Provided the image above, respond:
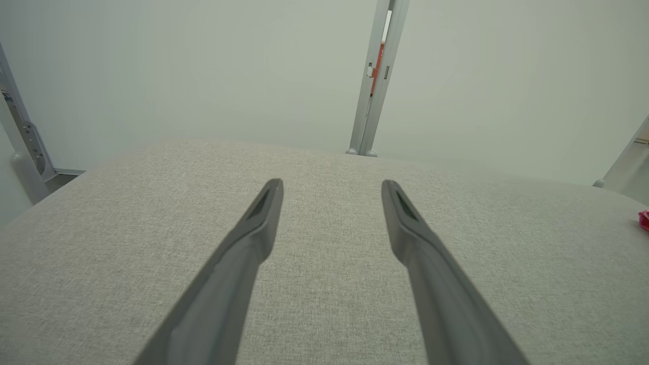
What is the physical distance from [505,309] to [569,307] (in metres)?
0.073

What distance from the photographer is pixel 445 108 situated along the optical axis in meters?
0.741

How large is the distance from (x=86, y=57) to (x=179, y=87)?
0.808 ft

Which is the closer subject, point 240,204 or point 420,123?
point 240,204

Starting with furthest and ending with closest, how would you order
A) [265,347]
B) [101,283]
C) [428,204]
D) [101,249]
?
[428,204] > [101,249] > [101,283] > [265,347]

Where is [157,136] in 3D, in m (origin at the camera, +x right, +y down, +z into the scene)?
(-0.509, -0.115, 0.746)

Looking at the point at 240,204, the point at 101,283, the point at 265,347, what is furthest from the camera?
the point at 240,204

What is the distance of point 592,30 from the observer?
638mm

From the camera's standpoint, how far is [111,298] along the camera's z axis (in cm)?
18.2

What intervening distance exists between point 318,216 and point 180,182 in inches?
7.34

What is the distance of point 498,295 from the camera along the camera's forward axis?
0.737ft

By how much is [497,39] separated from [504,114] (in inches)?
9.04

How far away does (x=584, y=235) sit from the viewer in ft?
1.054

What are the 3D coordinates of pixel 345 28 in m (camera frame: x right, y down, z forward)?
(0.054, -0.374, 0.626)

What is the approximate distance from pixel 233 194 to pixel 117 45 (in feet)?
2.109

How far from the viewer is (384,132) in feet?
2.542

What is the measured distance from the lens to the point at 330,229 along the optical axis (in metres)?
0.271

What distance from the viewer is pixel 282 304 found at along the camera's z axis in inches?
7.75

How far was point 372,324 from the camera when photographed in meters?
0.192

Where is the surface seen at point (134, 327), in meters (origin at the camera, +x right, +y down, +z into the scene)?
(-0.135, 0.110, 0.169)

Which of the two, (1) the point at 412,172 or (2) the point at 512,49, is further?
(2) the point at 512,49

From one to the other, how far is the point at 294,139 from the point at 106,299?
0.632 m

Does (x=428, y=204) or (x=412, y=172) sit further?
(x=412, y=172)
